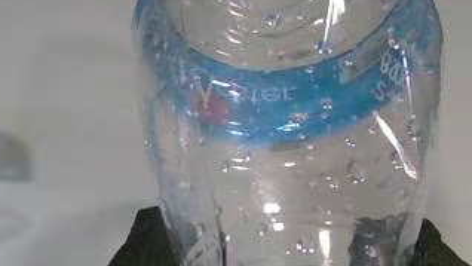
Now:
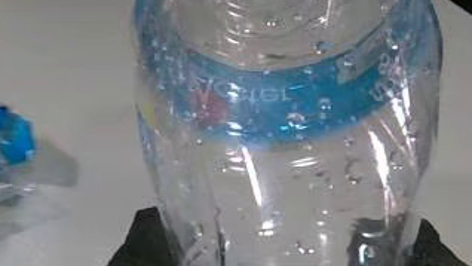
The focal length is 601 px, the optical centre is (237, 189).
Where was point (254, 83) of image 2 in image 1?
moved
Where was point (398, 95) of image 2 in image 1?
moved
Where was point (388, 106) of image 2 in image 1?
moved
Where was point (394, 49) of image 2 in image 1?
moved
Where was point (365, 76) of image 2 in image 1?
moved
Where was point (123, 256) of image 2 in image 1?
on the gripper
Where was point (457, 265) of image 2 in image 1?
on the gripper
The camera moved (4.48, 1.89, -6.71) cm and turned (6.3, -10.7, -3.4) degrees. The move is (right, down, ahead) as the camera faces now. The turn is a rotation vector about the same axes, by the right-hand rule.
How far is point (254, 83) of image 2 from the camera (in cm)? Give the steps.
Same point in image 1: it moved, so can't triangulate
Depth: about 8.6 cm
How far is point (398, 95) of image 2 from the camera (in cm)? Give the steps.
Same point in image 1: it moved, so can't triangulate
Depth: about 8.8 cm
